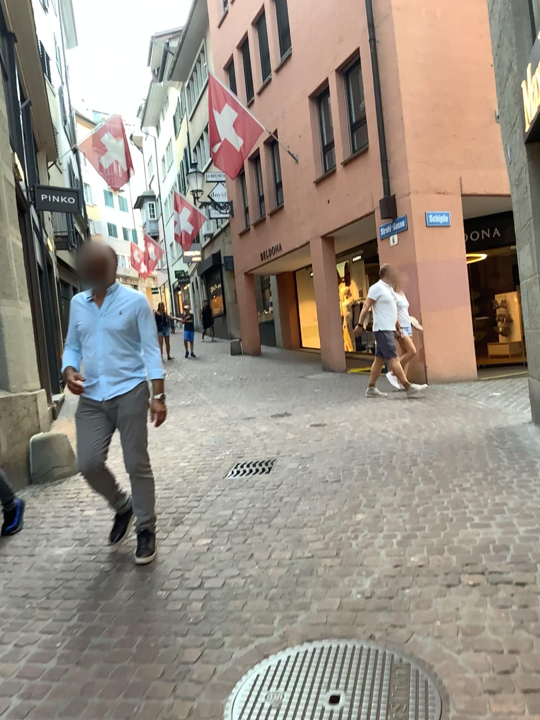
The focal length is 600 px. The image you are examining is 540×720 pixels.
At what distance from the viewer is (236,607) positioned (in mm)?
2664

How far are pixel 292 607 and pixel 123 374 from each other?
1584 mm

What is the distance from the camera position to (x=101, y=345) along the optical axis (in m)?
3.42

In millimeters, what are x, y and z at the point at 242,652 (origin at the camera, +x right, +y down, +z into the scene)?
(-103, 1155, 2305)

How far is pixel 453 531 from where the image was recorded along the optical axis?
3.16m

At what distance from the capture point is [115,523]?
12.0 ft

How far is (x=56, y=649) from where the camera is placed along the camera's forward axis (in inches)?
98.5

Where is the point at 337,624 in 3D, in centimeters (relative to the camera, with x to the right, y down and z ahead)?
(28, 110, 242)

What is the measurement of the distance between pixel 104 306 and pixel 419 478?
7.84 feet

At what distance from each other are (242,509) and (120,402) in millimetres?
1133

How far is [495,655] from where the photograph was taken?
2.09 m

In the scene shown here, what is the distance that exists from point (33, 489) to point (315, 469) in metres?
2.23

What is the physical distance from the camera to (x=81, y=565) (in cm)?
332

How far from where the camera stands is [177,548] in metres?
3.43

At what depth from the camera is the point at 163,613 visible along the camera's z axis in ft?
8.85

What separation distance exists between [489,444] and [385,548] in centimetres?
211

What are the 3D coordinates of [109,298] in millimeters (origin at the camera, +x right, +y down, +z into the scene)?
(-924, -314, 3482)

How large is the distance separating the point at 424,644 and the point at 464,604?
1.06 feet
